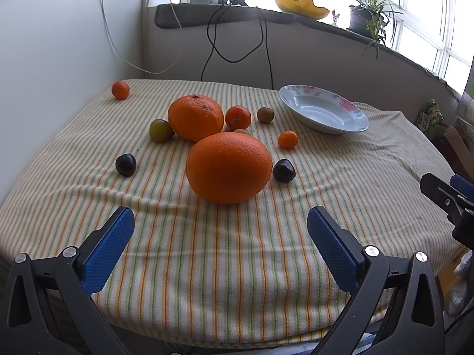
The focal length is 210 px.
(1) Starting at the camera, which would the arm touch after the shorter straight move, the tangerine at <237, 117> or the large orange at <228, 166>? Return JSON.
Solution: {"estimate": "the large orange"}
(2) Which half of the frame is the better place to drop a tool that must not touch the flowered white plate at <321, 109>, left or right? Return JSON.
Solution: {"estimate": "left"}
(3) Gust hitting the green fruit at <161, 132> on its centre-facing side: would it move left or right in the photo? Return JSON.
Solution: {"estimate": "left"}
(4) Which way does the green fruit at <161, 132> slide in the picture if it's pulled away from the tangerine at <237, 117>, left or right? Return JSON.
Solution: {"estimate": "left"}
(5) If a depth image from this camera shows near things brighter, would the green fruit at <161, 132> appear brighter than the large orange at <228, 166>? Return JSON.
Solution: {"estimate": "no"}
